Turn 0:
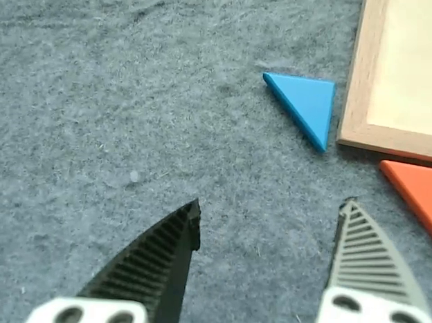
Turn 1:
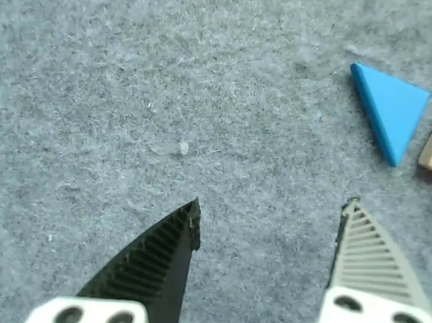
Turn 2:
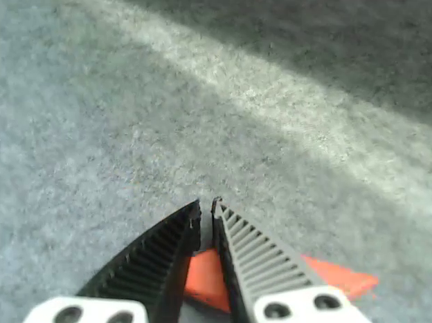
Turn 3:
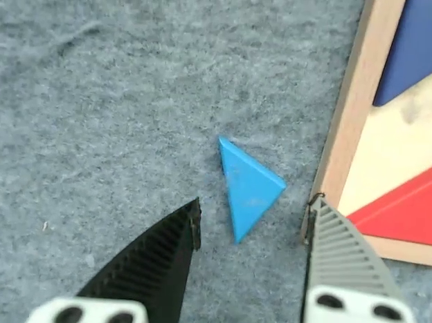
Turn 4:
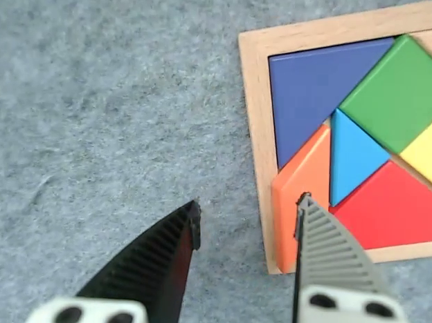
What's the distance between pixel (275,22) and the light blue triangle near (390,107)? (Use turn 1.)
~61 mm.

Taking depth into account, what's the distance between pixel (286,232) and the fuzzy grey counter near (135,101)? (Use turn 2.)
~92 mm.

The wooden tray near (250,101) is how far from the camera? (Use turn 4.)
~128 mm.

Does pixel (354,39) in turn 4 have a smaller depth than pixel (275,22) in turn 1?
Yes.

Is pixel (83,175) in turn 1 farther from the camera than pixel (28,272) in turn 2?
Yes.

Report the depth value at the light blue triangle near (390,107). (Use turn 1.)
~131 mm.

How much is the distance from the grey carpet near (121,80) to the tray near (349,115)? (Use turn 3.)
~90 mm.

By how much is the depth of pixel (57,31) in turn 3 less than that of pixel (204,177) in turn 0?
34 mm.

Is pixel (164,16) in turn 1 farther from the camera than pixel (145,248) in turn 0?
Yes.

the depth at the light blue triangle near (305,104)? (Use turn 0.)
~145 mm.

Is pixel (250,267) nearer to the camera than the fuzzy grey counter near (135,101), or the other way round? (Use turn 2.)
Pixel (250,267).

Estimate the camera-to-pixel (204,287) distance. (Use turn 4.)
~181 mm.

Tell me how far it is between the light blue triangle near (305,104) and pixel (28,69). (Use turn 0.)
~157 mm.

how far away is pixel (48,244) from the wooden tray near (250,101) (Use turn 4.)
~132 mm.

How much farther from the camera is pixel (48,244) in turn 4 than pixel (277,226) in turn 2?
49 mm.

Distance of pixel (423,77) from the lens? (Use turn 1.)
~137 mm.

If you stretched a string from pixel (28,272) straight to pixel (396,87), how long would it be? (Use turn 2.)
~177 mm.

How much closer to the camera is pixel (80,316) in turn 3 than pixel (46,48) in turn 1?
78 mm.

